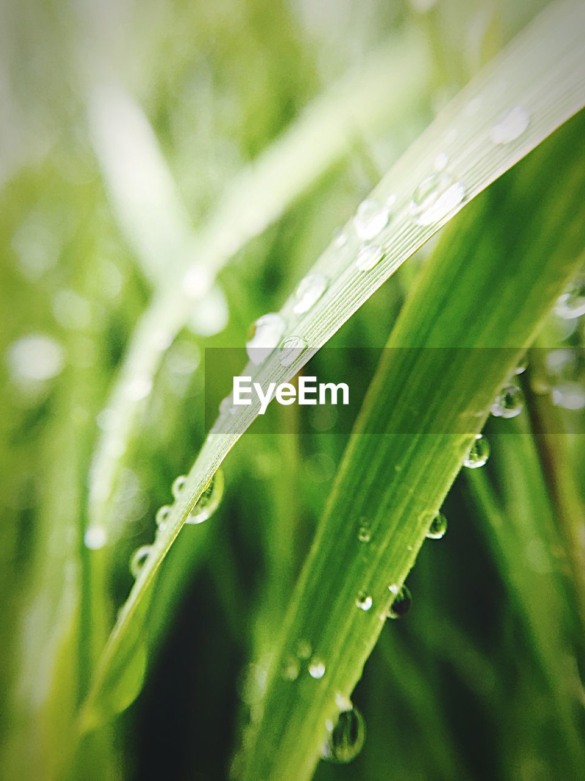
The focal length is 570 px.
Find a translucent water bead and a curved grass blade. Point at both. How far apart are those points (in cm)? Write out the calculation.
Translucent water bead: pixel (436, 197), depth ≈ 3.0 cm
Curved grass blade: pixel (233, 226), depth ≈ 4.7 cm
Difference in the image plane ≈ 1.3 cm
Depth difference = 4.7 − 3.0 = 1.7 cm
Distance = √(difference in the image plane² + depth difference²) = √(1.3² + 1.7²) = 2.1 cm
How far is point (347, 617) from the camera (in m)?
0.031
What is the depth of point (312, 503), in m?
0.047
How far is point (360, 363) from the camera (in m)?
0.051
